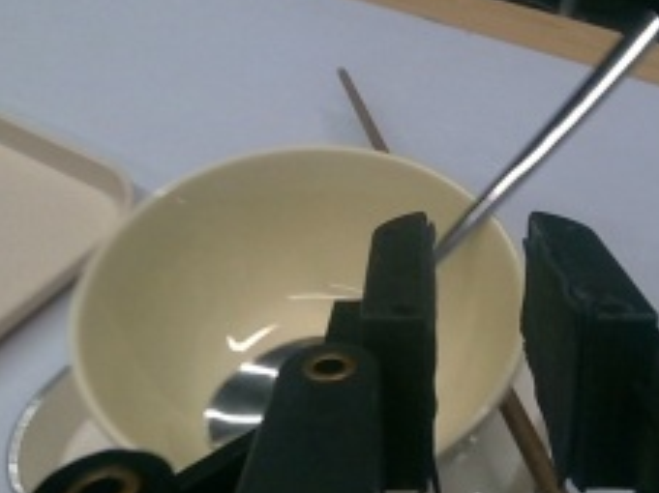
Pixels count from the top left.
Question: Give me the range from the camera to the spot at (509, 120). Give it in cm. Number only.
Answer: 34.0

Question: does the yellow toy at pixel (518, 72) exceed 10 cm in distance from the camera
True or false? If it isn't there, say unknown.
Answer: unknown

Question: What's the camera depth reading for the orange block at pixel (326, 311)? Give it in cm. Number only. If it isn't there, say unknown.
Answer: unknown

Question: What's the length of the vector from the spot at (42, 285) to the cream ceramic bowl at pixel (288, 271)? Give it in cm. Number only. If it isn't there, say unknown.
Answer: 9.6

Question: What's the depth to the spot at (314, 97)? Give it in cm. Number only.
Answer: 36.0

